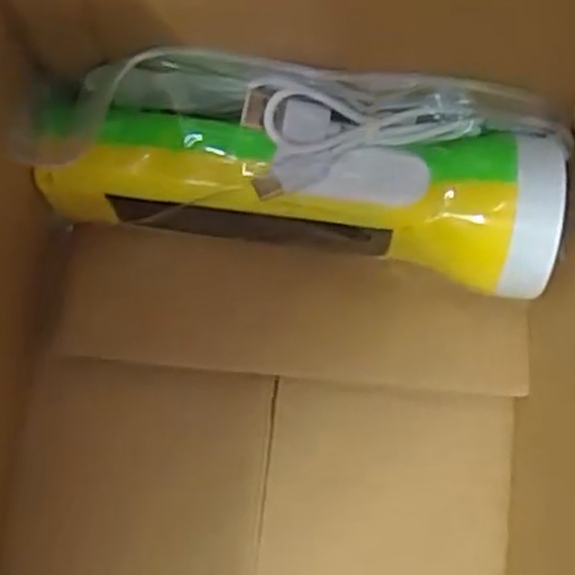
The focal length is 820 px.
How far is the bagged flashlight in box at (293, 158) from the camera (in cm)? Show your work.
Endpoints: (24, 105), (569, 203)
Actual size ≈ 18.1 cm
Apparent size = √((569 - 24)² + (203 - 105)²) = 554 px
Depth = focal length · actual size / apparent size = 820 · 18.1 / 554 = 26.8 cm
